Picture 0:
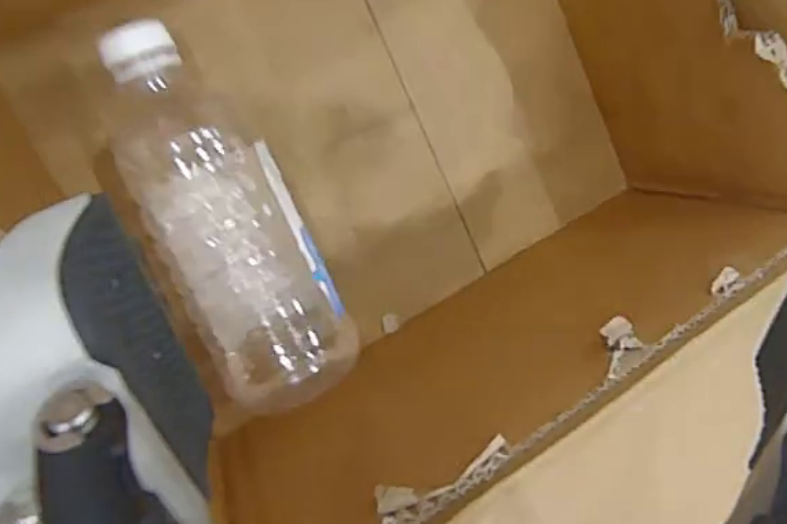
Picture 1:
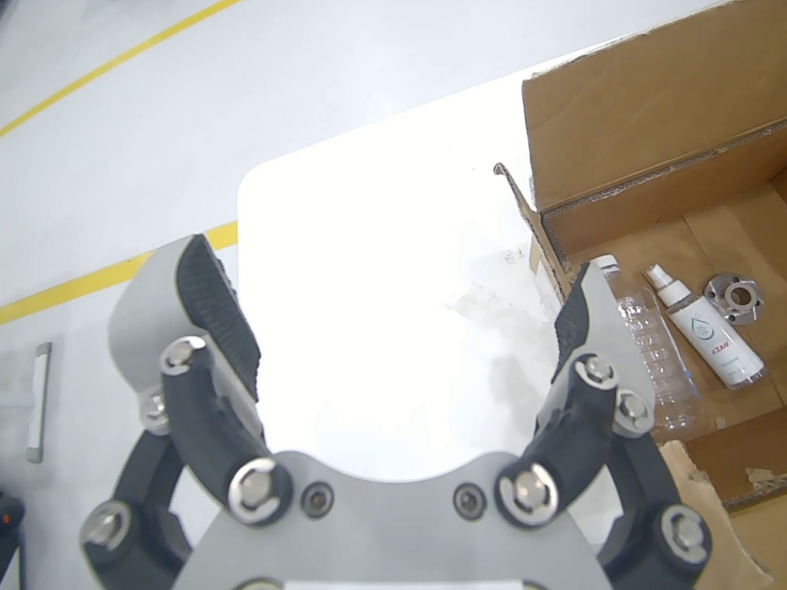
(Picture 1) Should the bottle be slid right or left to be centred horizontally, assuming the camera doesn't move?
left

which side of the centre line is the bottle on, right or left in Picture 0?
left

